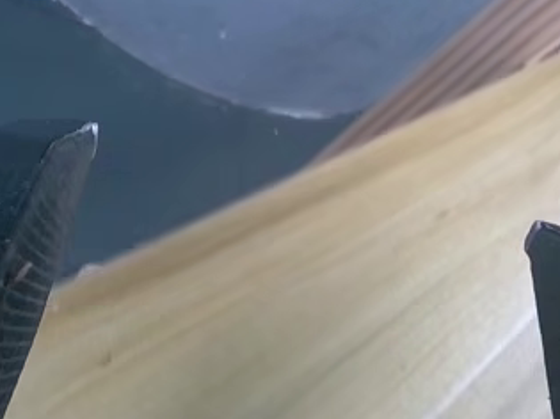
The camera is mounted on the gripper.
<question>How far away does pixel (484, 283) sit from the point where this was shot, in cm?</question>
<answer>Roughly 30.6 cm.</answer>
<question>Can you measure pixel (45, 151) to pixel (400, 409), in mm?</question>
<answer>Somewhere around 200 mm.</answer>
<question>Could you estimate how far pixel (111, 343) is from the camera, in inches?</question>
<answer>Pixel (111, 343) sits about 8.2 in away.</answer>
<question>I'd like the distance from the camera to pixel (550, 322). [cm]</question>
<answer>That's 10.3 cm.</answer>
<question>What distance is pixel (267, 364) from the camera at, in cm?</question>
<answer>23.3 cm or so.</answer>
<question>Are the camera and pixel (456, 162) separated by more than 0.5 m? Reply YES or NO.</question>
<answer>NO.</answer>
